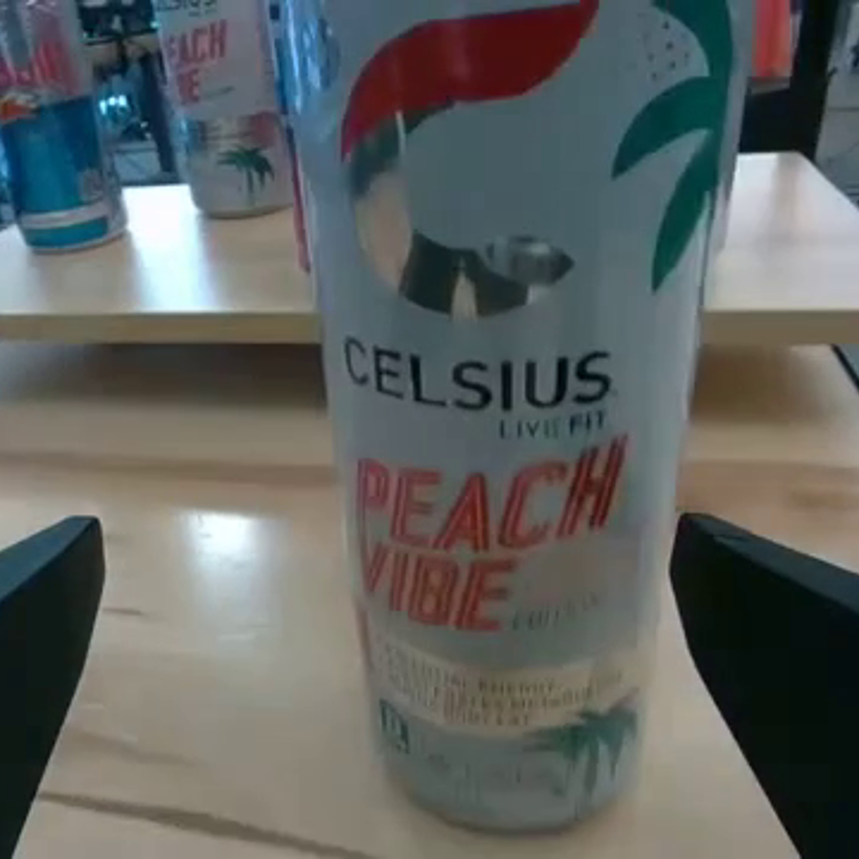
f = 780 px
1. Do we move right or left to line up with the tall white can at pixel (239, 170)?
left
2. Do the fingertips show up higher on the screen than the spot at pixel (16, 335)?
no
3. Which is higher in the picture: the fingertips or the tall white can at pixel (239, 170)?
the tall white can at pixel (239, 170)
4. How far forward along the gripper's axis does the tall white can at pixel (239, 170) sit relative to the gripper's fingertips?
29.4 cm
